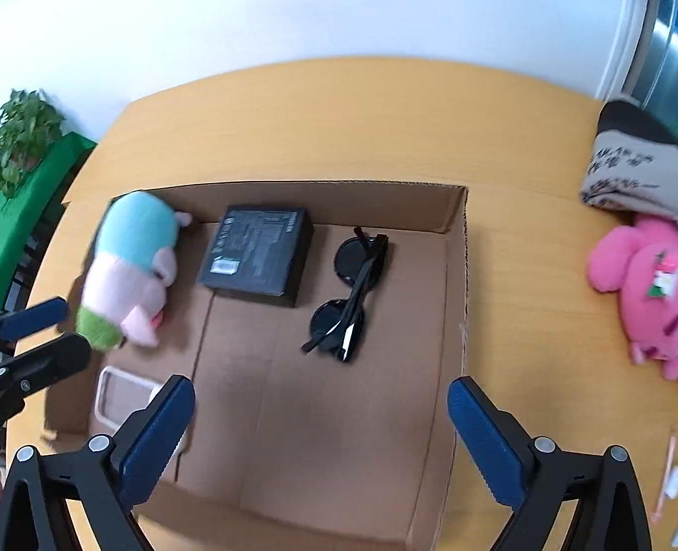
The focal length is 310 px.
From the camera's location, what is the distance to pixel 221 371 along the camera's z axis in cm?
30.2

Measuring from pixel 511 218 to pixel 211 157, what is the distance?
1.501ft

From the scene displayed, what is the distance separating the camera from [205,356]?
31.1cm

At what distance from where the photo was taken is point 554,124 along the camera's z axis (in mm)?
401

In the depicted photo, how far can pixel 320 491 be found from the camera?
0.243 m

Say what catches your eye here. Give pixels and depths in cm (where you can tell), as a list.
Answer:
- grey cloth bag (636, 168)
- pink plush (646, 284)
- pastel plush toy (130, 263): 28.1 cm
- black box (258, 256): 30.7 cm
- clear phone case (123, 396)
- sunglasses (351, 289): 32.4 cm

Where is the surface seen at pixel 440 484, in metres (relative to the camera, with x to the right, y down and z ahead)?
(0.085, 0.166, 0.195)

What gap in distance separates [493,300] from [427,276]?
3.09 inches

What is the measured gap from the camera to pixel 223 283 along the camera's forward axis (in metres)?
0.298

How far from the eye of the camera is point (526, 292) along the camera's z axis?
0.296 meters

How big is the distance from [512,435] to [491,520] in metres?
0.254

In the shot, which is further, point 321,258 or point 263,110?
point 263,110

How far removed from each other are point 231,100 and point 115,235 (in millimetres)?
403

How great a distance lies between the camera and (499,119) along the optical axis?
16.17 inches

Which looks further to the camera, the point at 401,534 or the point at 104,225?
the point at 104,225

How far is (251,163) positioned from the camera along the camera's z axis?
1.396 ft

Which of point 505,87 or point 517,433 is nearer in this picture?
point 517,433

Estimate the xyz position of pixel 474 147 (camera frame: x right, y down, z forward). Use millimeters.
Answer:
(201, -189, 390)
